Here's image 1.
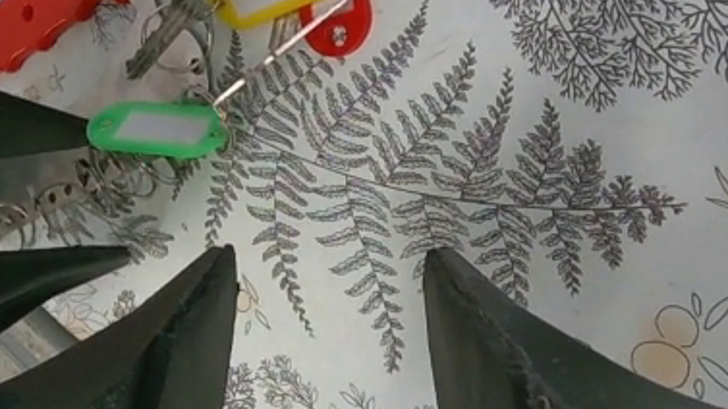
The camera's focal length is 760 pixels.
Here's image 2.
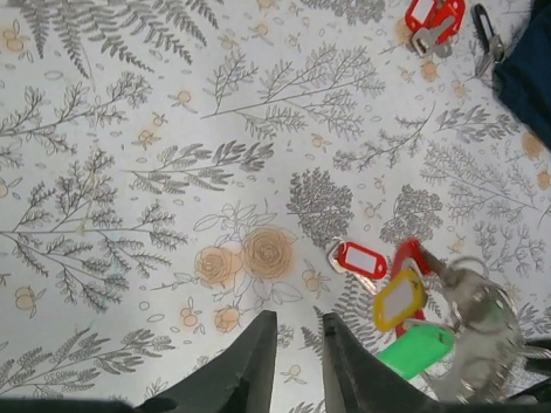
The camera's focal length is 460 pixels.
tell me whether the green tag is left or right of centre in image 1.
left

